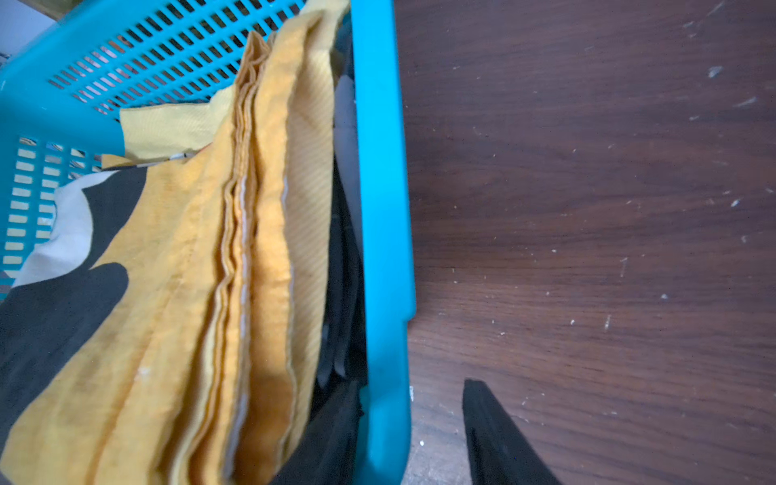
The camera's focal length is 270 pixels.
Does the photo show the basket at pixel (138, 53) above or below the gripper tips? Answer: above
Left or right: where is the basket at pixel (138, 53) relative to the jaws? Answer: left
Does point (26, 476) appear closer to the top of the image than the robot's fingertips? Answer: no
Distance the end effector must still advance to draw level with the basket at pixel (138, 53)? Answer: 16.9 centimeters
